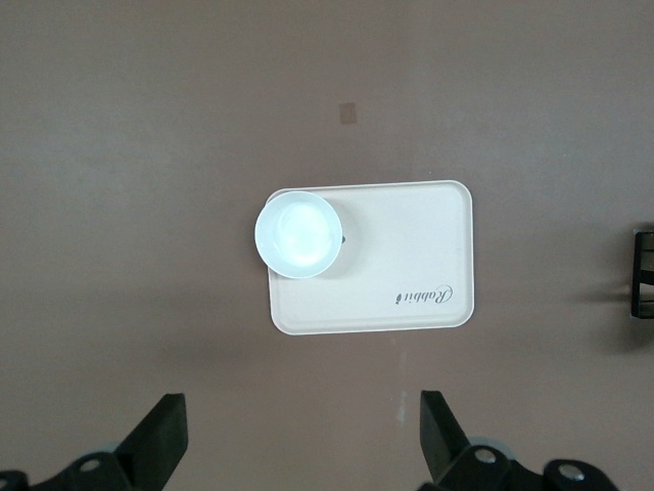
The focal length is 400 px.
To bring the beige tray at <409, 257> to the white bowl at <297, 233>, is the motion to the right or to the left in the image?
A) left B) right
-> A
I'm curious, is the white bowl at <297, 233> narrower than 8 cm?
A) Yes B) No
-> B
